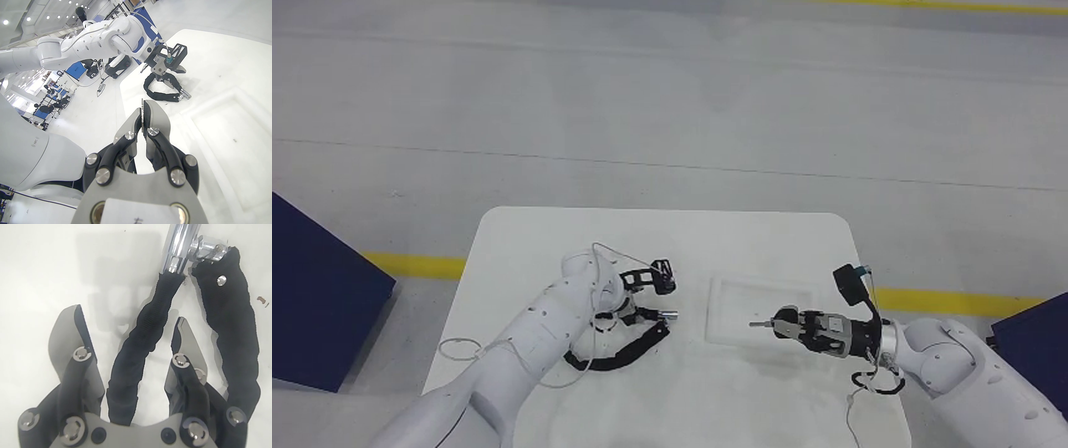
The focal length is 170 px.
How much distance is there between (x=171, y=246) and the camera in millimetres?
107

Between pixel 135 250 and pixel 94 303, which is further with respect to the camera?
pixel 94 303

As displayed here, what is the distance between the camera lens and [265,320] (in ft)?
0.453

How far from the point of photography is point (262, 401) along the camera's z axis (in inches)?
7.07

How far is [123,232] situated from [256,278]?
0.361 feet

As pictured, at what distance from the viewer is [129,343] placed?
136 mm

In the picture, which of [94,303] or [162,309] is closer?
[162,309]

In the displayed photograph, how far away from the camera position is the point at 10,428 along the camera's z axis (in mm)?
262

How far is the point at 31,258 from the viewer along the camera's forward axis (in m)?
0.135

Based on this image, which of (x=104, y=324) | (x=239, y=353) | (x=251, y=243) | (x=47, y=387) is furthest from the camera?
(x=47, y=387)

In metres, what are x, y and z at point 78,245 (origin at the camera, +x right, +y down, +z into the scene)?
(-0.047, -0.073, 0.127)

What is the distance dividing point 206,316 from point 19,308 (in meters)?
0.179

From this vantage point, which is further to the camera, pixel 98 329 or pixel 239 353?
pixel 98 329

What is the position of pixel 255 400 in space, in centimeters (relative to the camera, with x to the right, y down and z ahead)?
(11.1, 6.0, 15.3)

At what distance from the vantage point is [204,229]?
0.112 m

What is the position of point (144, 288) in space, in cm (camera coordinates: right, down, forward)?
(0.7, -4.0, 13.7)

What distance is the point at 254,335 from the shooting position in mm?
130

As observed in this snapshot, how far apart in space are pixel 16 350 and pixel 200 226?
217 mm

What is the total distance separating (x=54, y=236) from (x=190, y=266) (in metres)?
0.113

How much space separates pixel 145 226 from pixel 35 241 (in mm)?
92

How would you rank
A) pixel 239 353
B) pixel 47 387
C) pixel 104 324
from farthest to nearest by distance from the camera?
pixel 47 387, pixel 104 324, pixel 239 353

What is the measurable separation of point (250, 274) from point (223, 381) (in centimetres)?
10.9

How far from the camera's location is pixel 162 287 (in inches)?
4.47
